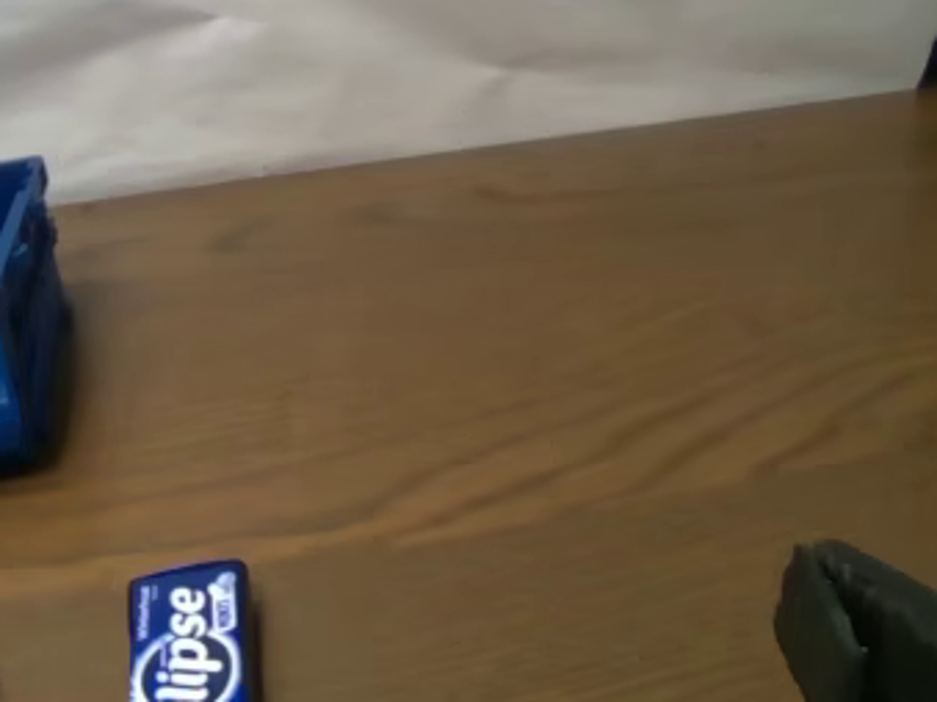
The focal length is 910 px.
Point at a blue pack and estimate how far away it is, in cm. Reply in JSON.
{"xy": [192, 645], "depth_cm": 27.0}
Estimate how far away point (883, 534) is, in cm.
31.4
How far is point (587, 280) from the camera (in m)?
0.477
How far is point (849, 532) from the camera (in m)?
0.317
